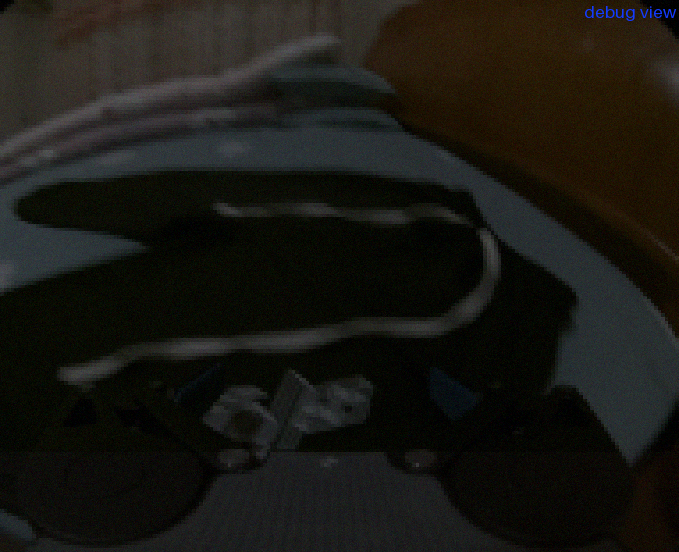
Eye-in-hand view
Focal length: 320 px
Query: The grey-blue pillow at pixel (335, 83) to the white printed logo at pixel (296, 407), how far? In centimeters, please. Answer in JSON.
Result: {"answer_cm": 101.4}
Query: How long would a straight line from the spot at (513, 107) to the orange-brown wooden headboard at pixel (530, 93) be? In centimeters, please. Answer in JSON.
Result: {"answer_cm": 5.6}
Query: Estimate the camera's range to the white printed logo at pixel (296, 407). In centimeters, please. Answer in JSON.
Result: {"answer_cm": 15.8}
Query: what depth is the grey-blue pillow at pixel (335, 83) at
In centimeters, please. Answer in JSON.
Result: {"answer_cm": 85.9}
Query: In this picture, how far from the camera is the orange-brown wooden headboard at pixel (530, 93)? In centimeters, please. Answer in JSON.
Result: {"answer_cm": 41.7}
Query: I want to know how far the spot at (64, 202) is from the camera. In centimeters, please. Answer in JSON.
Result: {"answer_cm": 39.6}
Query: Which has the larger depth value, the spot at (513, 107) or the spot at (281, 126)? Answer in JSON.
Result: {"answer": "spot at (281, 126)"}
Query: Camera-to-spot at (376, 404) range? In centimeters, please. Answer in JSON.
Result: {"answer_cm": 15.9}
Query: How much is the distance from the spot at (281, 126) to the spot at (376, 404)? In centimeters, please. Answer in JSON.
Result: {"answer_cm": 94.0}
